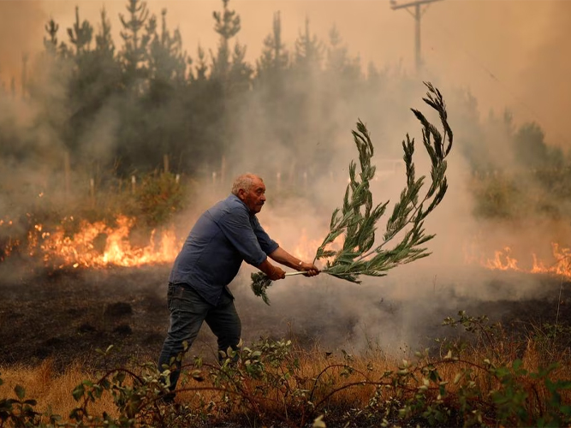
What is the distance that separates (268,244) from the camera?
17.1ft

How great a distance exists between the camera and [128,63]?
28.4m

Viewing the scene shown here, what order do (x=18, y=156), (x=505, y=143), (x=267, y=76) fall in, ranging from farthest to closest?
(x=267, y=76) → (x=505, y=143) → (x=18, y=156)

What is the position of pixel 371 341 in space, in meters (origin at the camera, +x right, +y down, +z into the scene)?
(0.98, 1.45, 6.85)

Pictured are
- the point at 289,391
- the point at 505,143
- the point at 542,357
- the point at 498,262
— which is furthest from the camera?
the point at 505,143

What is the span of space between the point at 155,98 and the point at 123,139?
317cm

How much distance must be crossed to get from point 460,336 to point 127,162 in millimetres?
18725

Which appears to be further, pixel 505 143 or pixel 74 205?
pixel 505 143

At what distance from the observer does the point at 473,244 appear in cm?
1257

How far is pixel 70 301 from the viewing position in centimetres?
890

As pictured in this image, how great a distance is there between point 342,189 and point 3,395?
1085cm

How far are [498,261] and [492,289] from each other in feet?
9.02

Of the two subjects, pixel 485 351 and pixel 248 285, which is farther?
pixel 248 285

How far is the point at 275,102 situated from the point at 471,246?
15512mm

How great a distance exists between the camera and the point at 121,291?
9.60 metres

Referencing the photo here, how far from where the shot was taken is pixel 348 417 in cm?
421

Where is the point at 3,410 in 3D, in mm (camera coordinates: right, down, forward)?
(-1655, 1155, 3562)

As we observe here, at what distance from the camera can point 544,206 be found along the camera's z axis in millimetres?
13291

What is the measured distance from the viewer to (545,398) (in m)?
4.08

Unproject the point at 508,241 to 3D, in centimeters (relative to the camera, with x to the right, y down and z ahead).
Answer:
(467, 58, 1263)

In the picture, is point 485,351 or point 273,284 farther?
point 273,284

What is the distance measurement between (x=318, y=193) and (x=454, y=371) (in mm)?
11264

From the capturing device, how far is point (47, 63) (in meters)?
23.7
